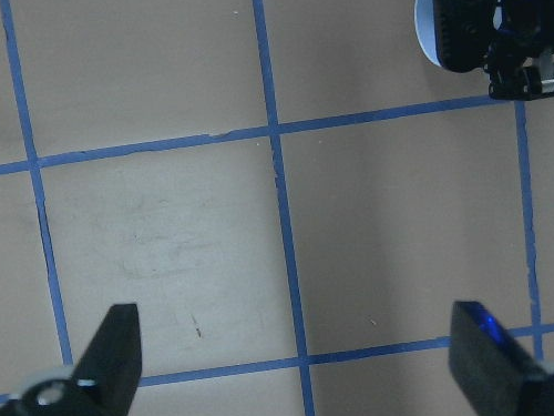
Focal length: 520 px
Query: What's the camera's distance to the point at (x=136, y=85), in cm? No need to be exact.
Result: 49cm
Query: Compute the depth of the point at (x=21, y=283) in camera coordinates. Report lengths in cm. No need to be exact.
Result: 51cm
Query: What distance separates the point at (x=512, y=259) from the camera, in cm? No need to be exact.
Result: 52cm
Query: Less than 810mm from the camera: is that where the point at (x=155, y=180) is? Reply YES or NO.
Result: YES
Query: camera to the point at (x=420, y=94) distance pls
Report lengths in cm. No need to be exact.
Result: 50cm
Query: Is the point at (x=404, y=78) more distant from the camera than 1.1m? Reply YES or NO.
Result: NO
